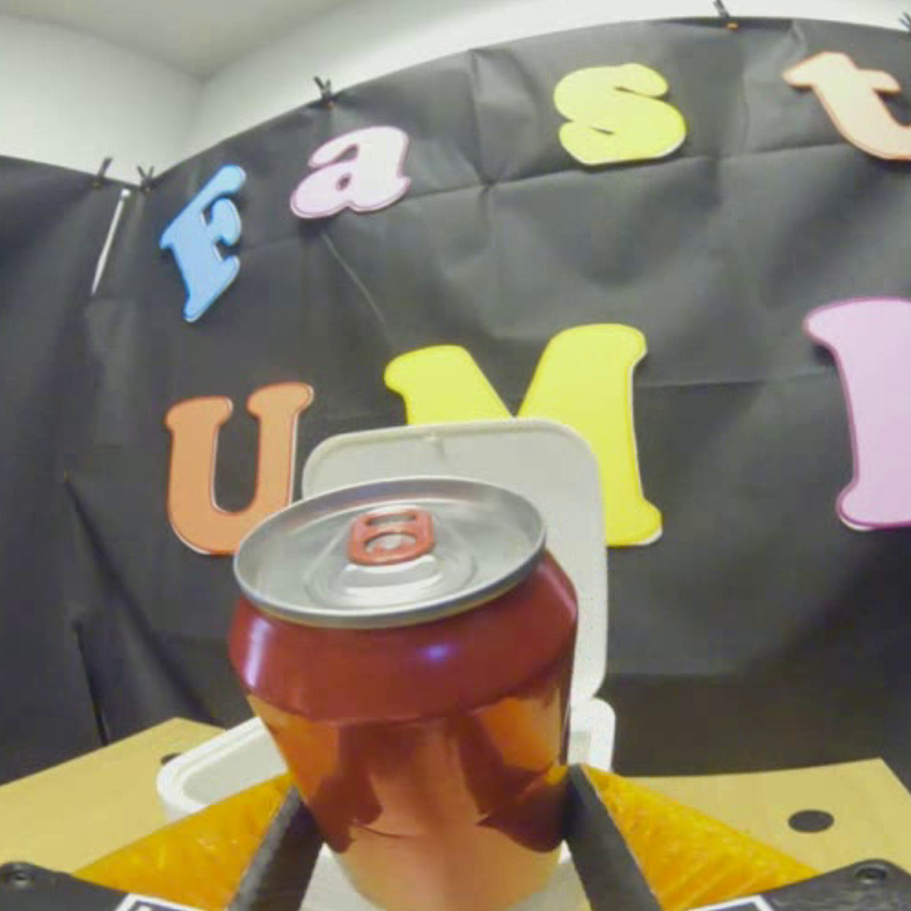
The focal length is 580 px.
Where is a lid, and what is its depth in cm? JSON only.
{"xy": [383, 555], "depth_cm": 9.2}
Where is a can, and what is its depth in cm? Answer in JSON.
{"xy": [399, 646], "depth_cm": 8.1}
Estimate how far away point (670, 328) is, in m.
0.630
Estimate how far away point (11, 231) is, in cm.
83.7
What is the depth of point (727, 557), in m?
0.606
